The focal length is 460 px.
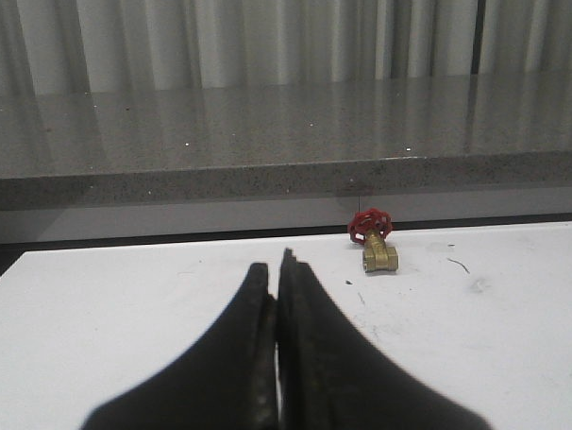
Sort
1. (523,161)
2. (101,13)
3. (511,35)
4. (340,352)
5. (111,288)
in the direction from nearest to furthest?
(340,352)
(111,288)
(523,161)
(101,13)
(511,35)

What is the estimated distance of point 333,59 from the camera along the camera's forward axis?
1.12 metres

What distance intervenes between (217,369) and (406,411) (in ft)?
0.09

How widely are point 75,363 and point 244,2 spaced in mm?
946

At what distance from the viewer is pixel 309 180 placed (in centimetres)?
56.1

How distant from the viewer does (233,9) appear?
1.09 meters

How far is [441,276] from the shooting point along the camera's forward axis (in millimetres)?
488

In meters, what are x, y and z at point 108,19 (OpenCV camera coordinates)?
(-0.416, -0.457, 1.064)

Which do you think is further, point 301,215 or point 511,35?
point 511,35

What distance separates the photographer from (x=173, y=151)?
2.040 ft

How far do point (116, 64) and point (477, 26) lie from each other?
2.889 ft

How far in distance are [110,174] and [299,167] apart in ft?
0.74

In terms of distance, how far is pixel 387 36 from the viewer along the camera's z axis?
3.600 feet

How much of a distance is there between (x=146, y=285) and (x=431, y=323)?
0.29 meters

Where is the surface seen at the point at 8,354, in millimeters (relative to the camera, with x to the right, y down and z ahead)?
(-238, 119, 405)

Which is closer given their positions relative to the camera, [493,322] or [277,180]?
[493,322]

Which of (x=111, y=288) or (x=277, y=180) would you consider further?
(x=277, y=180)

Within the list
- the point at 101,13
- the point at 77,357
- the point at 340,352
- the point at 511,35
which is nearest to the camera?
the point at 340,352

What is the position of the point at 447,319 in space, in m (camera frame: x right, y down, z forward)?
(0.145, 0.093, 0.424)

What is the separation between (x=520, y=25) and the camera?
1.12m

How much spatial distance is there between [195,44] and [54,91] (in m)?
0.36

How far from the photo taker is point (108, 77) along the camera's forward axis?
1112 mm

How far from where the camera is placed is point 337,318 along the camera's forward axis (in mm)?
90
